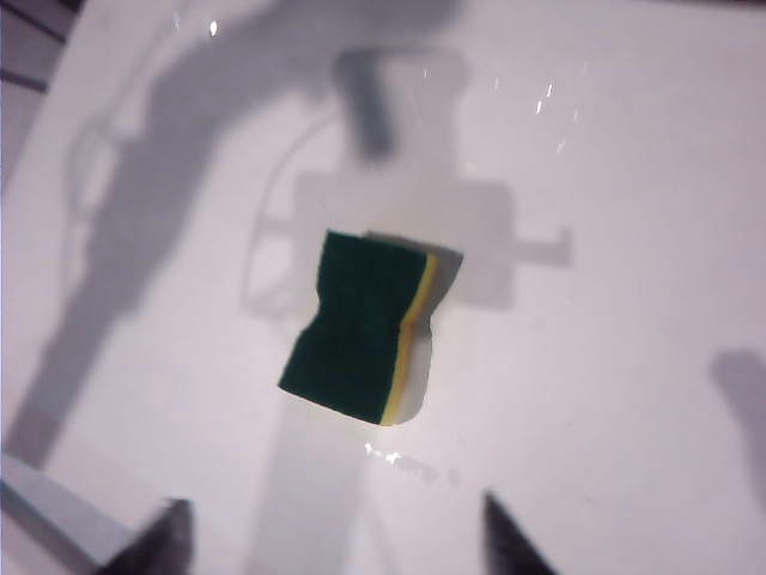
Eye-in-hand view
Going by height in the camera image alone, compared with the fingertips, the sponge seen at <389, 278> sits higher.
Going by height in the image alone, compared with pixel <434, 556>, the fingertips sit higher.
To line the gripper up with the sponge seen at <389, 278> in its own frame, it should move 5 millimeters right and 76 millimeters down.
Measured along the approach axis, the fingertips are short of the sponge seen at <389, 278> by 203 millimeters.
